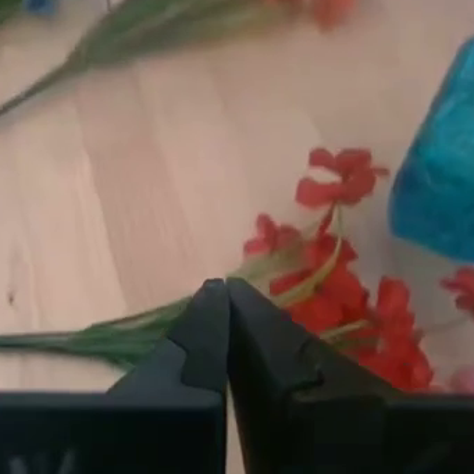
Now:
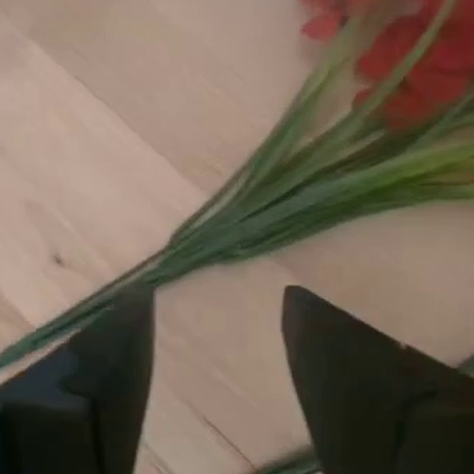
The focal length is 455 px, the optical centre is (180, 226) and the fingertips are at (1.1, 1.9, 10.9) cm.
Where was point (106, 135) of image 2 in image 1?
[92, 238]
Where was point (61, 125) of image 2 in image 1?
[70, 216]
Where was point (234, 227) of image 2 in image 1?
[129, 342]
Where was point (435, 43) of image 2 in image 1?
[313, 296]
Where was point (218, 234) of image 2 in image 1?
[116, 341]
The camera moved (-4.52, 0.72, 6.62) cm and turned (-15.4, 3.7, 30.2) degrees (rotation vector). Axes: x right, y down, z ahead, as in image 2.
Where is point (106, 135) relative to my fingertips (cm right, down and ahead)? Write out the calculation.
Same point in image 1: (92, 238)
Lens distortion: small
Without the rotation = (92, 238) rotated by (15.4, -3.7, -30.2) degrees = (47, 171)
Disparity in x = 47 - 106 = -59 px
Pixels from centre = 47 - 180 = -133 px
Depth = (focal length * move right - pixels from centre * move ahead) / disparity = (455 * (-4.52) - (-133) * 6.62) / (-59) = (-2056.6 - (-880.46)) / (-59) = -1176.14 / (-59) = 19.9 cm
Right of the camera = (x - centre x) * depth / focal length = (106 - 180) * 19.9 / 455 = -3.2 cm
Down from the camera = (y - centre y) * depth / focal length = (135 - 226) * 19.9 / 455 = -4.0 cm
Offset = (right, down, depth) - fingertips = (-3.2, -4.0, 19.9) - (1.1, 1.9, 10.9) = (-4.3, -5.9, 9.0) cm
Between the fingers? no
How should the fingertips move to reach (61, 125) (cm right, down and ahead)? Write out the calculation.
Same point in image 1: (70, 216)
Lens distortion: small
Without the rotation = (70, 216) rotated by (15.4, -3.7, -30.2) degrees = (14, 163)
Disparity in x = 14 - 61 = -47 px
Pixels from centre = 14 - 180 = -166 px
Depth = (focal length * move right - pixels from centre * move ahead) / disparity = (455 * (-4.52) - (-166) * 6.62) / (-47) = (-2056.6 - (-1098.92)) / (-47) = -957.68 / (-47) = 20.4 cm
Right of the camera = (x - centre x) * depth / focal length = (61 - 180) * 20.4 / 455 = -5.3 cm
Down from the camera = (y - centre y) * depth / focal length = (125 - 226) * 20.4 / 455 = -4.5 cm
Offset = (right, down, depth) - fingertips = (-5.3, -4.5, 20.4) - (1.1, 1.9, 10.9) = (-6.4, -6.4, 9.5) cm
Between the fingers? no
